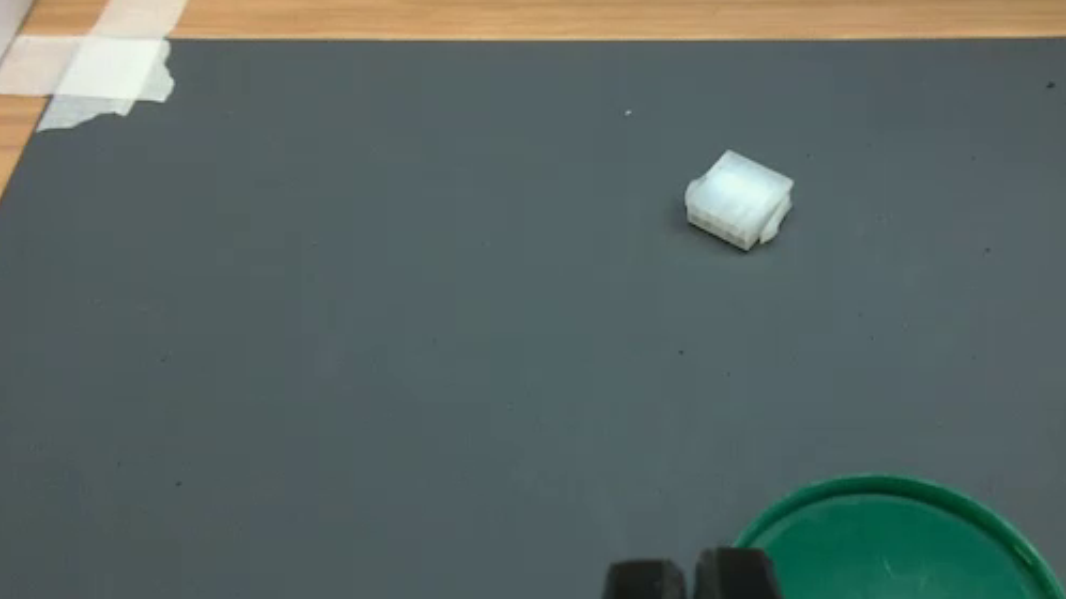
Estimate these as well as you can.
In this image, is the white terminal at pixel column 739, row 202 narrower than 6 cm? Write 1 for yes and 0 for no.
1
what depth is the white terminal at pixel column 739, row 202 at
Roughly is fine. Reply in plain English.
The camera is separated from the white terminal at pixel column 739, row 202 by 39 cm.
